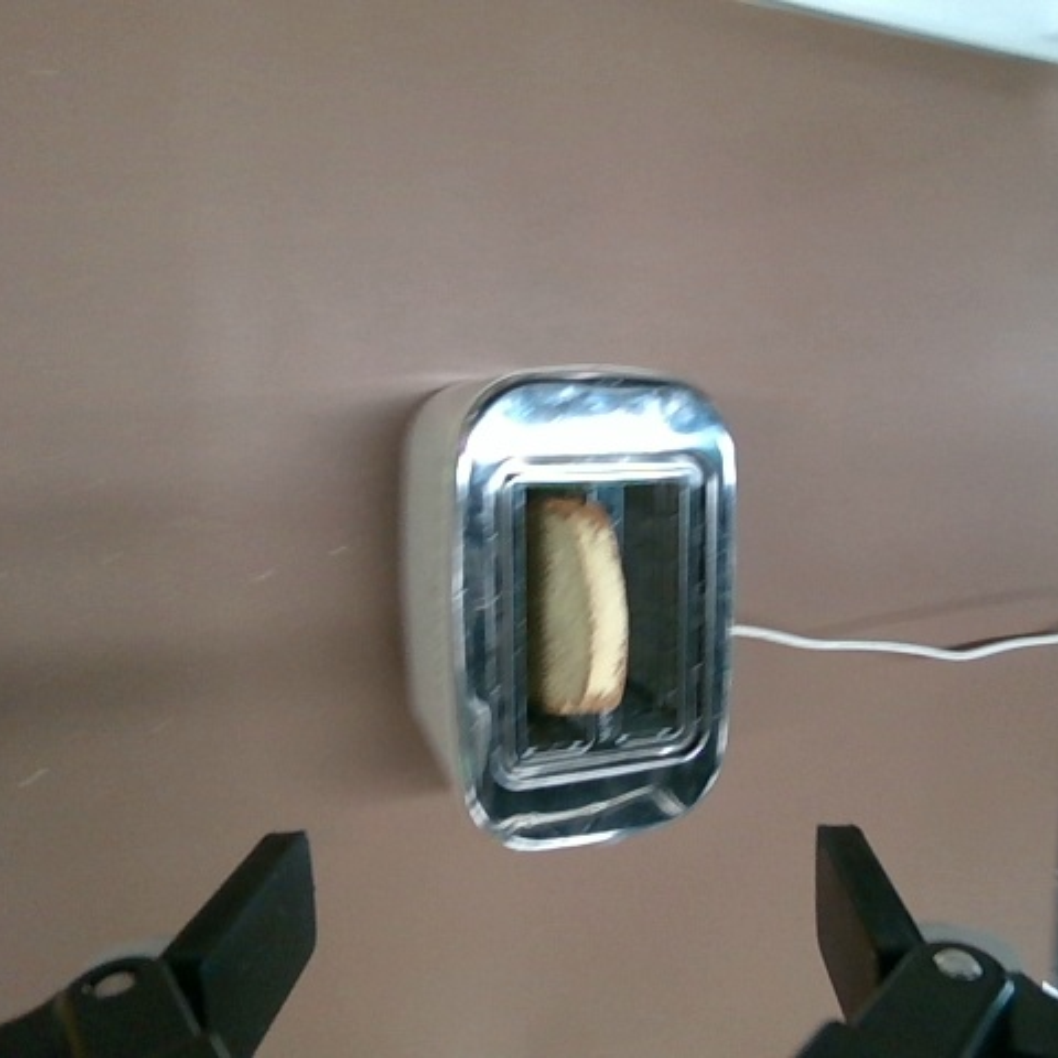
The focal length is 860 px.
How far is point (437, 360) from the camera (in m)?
0.567
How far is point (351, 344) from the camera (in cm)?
54.5
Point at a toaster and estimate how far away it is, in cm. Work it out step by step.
Location: (452, 598)
Opposite edges: (569, 369), (569, 845)
Apparent size = 845 - 369 = 476 px
Actual size ≈ 24.5 cm
Distance from the camera = focal length × actual size / apparent size = 860 × 24.5 / 476 = 44.3 cm
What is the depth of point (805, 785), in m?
0.724
